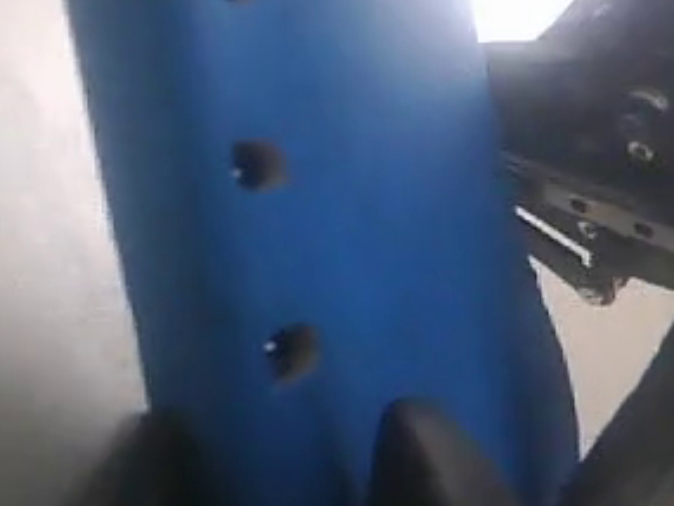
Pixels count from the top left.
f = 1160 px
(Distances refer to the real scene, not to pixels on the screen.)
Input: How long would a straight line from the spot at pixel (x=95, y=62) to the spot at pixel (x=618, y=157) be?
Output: 16.2cm
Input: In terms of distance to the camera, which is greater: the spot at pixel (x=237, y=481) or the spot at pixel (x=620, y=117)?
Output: the spot at pixel (x=620, y=117)
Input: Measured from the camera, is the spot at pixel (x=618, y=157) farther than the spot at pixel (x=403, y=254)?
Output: yes
